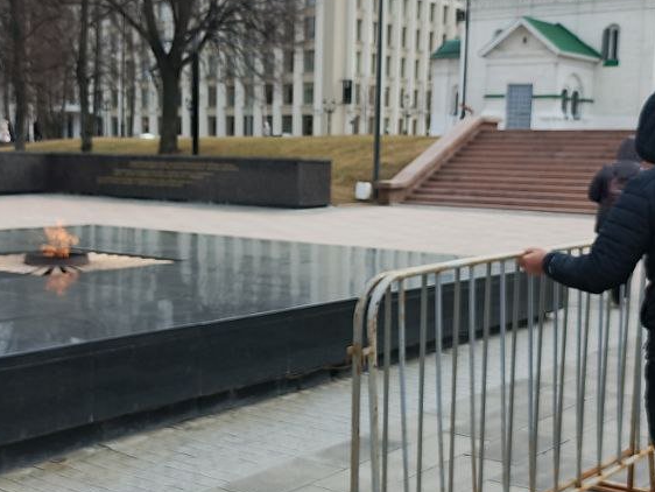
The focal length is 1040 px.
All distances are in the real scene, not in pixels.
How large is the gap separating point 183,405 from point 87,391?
3.31 feet

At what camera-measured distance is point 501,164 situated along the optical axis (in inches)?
1211

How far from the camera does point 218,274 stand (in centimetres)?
910

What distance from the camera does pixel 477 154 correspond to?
32.0 metres

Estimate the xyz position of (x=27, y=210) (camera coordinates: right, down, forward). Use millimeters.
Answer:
(-6795, -803, 23230)

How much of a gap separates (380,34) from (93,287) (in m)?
24.9

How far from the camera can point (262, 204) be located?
2547cm

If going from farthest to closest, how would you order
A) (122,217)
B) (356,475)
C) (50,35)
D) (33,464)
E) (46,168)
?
(50,35) → (46,168) → (122,217) → (33,464) → (356,475)

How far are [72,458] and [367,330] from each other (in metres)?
2.91

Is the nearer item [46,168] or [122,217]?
[122,217]

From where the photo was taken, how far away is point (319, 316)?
754 cm

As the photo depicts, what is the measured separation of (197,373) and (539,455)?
7.03 feet

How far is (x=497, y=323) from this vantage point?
9848 millimetres

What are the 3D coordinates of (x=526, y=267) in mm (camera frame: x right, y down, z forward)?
(728, 81, 3881)

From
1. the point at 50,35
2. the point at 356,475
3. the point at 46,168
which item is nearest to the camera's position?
the point at 356,475

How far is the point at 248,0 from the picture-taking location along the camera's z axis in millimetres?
32101

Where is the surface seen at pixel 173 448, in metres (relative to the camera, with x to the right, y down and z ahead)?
(-0.90, 1.18, 5.99)

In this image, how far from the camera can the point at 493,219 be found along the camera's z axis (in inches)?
942

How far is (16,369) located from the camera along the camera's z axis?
534cm

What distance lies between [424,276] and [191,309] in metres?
3.37

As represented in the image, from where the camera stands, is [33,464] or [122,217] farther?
[122,217]

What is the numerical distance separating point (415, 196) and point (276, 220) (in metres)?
8.02

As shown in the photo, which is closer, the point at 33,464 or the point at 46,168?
the point at 33,464
